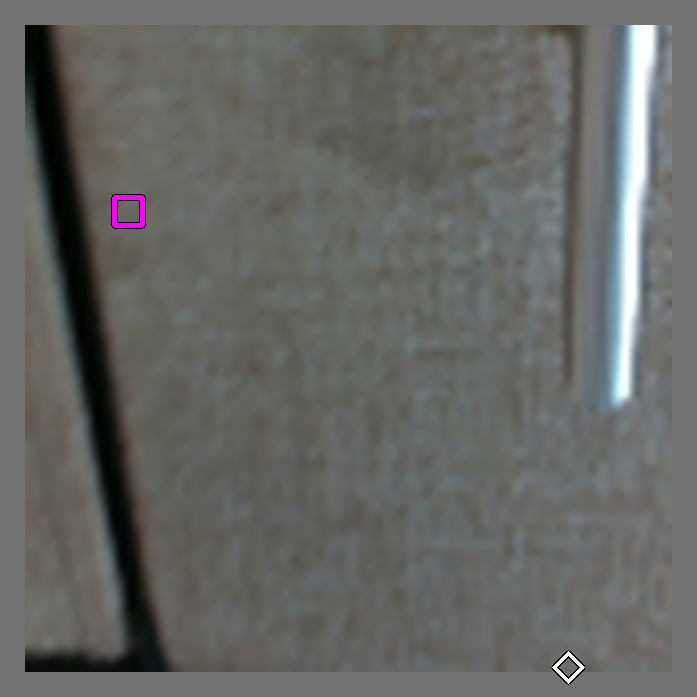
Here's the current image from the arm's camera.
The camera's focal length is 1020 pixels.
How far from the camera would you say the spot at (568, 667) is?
23.7cm
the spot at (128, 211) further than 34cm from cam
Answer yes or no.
No
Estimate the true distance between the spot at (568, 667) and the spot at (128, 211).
12.5cm
